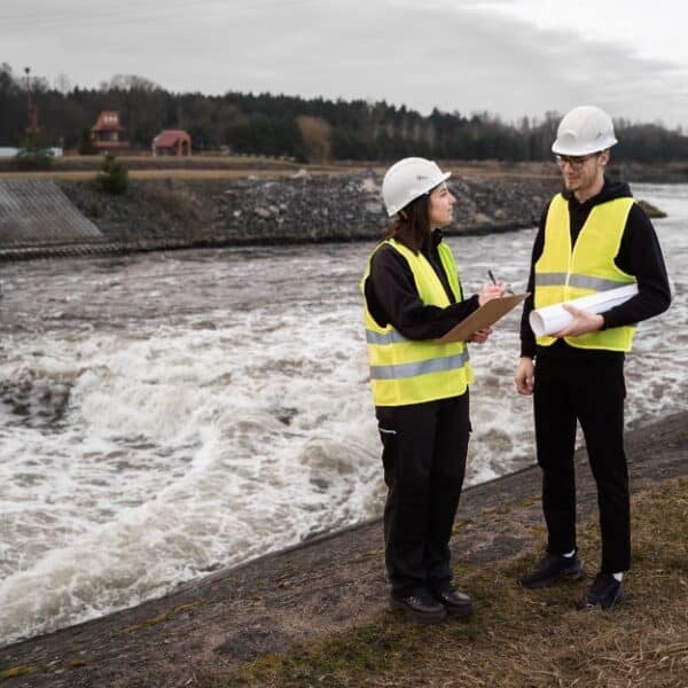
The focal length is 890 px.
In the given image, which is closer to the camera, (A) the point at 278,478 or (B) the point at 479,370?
(A) the point at 278,478

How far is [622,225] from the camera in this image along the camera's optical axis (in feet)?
12.6

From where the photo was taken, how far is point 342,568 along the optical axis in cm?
543

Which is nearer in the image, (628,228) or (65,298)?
(628,228)

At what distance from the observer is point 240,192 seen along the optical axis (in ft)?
150

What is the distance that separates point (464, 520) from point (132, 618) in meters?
2.33

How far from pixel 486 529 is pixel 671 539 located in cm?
118

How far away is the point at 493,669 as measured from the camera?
372 centimetres

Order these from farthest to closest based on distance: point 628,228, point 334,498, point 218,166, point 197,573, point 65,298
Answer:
1. point 218,166
2. point 65,298
3. point 334,498
4. point 197,573
5. point 628,228

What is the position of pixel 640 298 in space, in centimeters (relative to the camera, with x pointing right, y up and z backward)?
(128, 20, -385)

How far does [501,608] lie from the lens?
433 cm

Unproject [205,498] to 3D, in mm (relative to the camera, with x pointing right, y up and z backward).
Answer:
(-1291, -1442, -8320)

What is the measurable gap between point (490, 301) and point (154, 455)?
276 inches

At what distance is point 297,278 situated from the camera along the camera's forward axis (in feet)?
87.7

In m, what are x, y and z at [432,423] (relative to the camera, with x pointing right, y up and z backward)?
(0.40, -0.36, -3.99)

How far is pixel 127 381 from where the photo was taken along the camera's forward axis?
12.6 m

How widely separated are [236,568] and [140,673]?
8.33 feet

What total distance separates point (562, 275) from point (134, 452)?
709 cm

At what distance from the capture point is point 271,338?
629 inches

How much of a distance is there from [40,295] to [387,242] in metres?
20.2

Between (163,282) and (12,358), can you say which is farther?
(163,282)

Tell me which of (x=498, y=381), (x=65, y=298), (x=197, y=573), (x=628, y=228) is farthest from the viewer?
(x=65, y=298)

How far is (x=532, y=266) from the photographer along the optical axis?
14.0 feet
